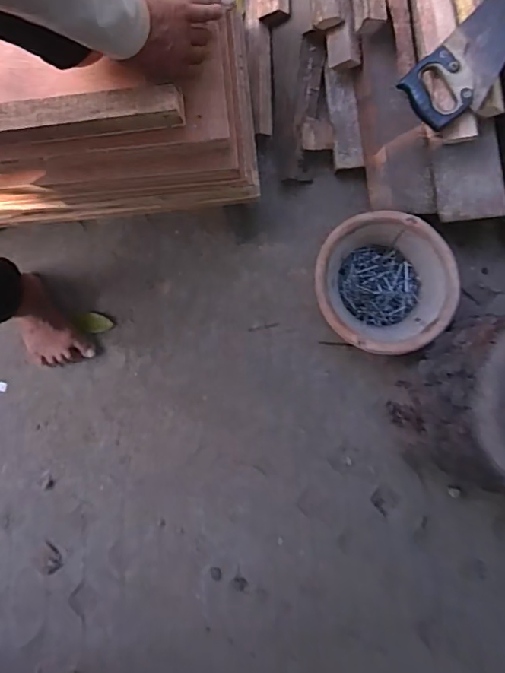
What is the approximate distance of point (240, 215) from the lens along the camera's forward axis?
1100 millimetres

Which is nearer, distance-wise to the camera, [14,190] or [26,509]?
[14,190]

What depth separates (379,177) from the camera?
0.971m

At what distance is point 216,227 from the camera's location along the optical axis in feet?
3.651

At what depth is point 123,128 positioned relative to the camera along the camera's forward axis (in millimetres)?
603

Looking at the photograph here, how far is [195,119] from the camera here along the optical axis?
62.5 cm

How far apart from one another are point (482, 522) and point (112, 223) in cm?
95.3

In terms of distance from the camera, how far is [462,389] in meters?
0.794

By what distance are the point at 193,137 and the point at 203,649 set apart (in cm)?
97.3

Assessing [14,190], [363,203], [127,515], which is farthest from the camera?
[127,515]

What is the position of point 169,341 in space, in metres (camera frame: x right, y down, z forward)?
(-0.175, -0.013, 1.141)

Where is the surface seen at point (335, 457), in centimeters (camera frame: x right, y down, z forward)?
(17.0, 21.2, 113.5)

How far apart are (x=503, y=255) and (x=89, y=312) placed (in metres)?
0.902

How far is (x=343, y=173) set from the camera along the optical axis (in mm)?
1073

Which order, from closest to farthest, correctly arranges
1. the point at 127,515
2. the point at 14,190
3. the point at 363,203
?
the point at 14,190 < the point at 363,203 < the point at 127,515

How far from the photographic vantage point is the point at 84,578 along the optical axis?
1173 millimetres

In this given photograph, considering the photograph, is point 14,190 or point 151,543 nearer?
point 14,190

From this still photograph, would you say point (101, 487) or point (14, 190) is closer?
point (14, 190)

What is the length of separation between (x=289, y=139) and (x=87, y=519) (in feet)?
2.857

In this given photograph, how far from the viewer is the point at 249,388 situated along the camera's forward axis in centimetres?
114.4

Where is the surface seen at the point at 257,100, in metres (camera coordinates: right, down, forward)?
(0.011, -0.504, 0.985)

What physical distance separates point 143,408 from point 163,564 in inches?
11.52

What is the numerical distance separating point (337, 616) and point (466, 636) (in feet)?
0.825
